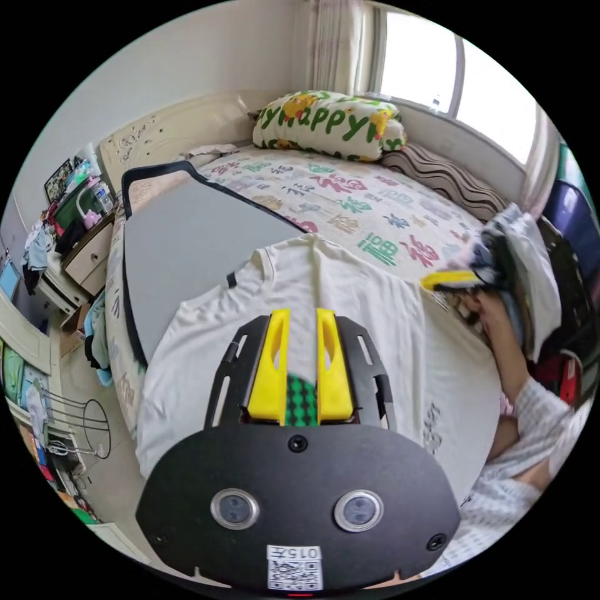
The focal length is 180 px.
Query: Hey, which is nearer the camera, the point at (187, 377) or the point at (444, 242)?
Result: the point at (187, 377)
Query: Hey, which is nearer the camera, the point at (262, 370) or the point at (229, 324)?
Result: the point at (262, 370)
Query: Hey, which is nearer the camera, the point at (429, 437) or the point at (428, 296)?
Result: the point at (429, 437)
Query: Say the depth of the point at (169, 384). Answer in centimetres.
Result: about 23.3 centimeters
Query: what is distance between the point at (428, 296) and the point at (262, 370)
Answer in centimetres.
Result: about 40.9 centimeters
